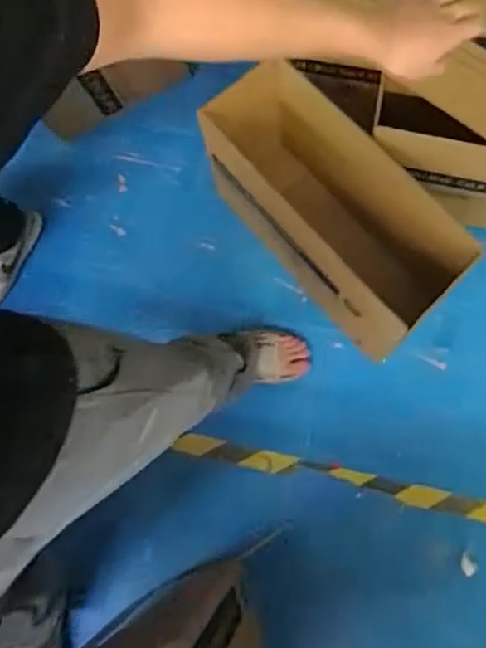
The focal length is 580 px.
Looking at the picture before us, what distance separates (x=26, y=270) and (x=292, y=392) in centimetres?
68.0

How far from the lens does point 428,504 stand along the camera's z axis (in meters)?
1.232

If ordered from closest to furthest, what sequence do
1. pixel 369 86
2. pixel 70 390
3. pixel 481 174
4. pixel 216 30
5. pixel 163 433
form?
pixel 216 30, pixel 70 390, pixel 163 433, pixel 481 174, pixel 369 86

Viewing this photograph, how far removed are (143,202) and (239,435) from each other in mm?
591

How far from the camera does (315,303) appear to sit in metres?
1.325

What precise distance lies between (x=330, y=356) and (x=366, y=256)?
234mm

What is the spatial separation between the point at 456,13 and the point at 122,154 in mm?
1081

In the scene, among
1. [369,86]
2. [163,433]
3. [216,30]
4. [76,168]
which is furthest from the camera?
[76,168]

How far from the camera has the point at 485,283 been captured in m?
1.259

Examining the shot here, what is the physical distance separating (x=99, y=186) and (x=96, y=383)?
3.056ft

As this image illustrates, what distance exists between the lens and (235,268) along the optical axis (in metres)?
1.388

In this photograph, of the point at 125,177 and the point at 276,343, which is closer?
the point at 276,343

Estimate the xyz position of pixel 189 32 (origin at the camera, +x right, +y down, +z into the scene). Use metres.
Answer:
(-0.039, -0.202, 0.380)

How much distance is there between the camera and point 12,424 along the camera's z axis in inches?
24.69

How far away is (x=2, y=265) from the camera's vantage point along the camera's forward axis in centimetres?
136.3

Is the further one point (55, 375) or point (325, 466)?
point (325, 466)

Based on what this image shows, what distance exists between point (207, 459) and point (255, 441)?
0.103 m

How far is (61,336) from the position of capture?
2.052 feet

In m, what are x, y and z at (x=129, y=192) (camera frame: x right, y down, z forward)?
(-0.276, -0.330, 1.442)

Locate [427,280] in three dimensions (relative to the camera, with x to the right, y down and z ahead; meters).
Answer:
(0.399, -0.096, 1.216)

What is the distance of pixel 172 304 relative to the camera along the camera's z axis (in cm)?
141.6

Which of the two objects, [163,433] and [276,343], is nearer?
[163,433]

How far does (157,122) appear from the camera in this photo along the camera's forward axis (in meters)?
1.429
